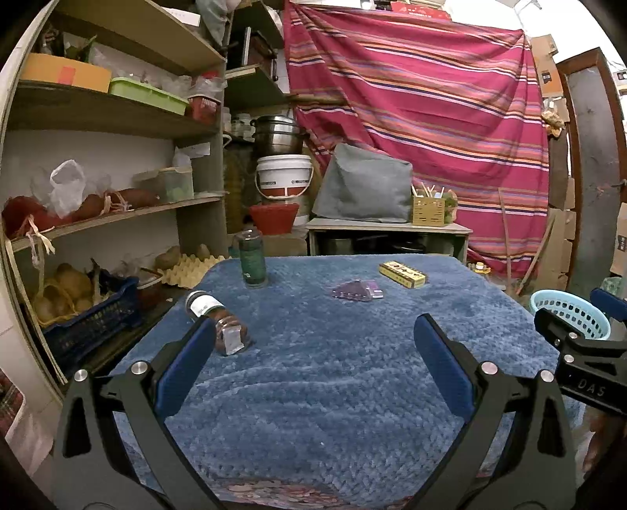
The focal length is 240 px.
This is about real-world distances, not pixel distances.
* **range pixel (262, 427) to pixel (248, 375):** 82 millimeters
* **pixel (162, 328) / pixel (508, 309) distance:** 657 millimeters
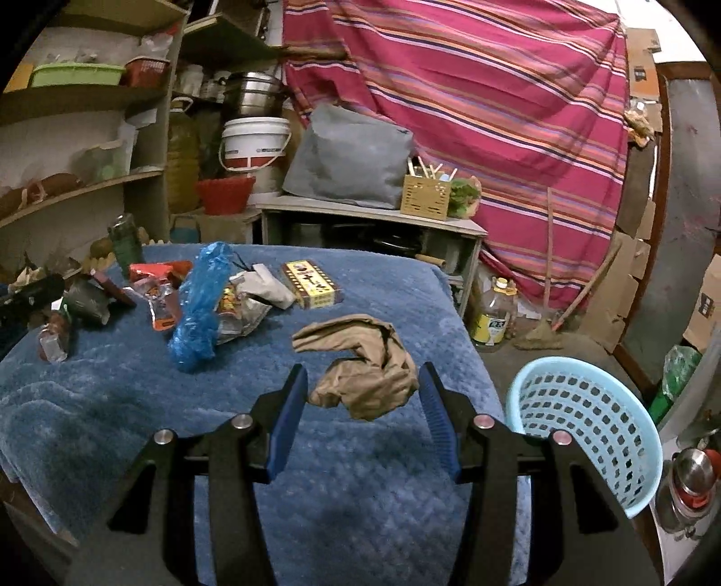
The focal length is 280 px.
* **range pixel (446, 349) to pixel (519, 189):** 1185 millimeters
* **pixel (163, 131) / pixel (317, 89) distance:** 718 millimeters
